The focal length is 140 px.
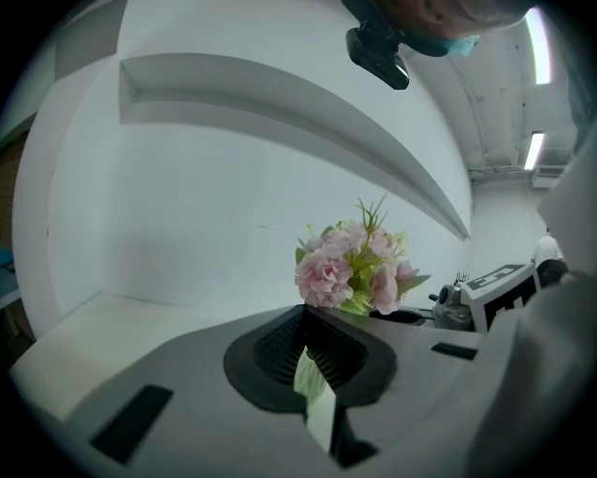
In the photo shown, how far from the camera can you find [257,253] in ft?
1.41

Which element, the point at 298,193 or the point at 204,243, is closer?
the point at 204,243

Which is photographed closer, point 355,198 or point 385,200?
point 355,198

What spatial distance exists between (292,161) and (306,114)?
7.87 inches

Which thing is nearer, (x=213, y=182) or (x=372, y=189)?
(x=213, y=182)

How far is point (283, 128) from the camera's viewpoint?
16.31 inches

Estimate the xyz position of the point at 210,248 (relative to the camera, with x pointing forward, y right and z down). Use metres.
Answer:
(0.373, -0.254, 0.029)

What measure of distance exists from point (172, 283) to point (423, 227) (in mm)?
1481

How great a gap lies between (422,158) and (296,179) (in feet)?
2.30

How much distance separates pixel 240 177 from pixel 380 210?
2.075ft

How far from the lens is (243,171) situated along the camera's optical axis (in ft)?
1.27

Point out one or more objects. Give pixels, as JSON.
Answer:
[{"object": "flowers", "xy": [357, 267]}]

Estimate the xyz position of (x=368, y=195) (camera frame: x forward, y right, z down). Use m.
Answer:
(0.598, 0.323, -0.202)

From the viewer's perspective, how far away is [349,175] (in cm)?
54.2

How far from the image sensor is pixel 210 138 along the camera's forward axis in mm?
332

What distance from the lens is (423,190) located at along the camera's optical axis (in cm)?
80.9

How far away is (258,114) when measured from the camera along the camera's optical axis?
1.224 ft

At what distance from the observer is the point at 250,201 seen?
0.41m
